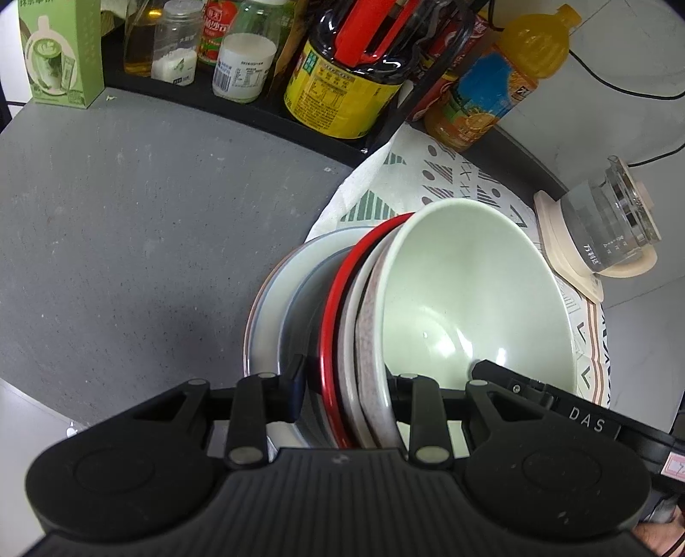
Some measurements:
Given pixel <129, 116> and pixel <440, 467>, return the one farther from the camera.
Pixel <129, 116>.
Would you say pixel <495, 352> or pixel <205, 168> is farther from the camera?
Pixel <205, 168> lies farther out.
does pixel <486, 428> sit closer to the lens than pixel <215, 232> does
yes
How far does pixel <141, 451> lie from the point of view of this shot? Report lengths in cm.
Estimated at 5.3 centimetres.
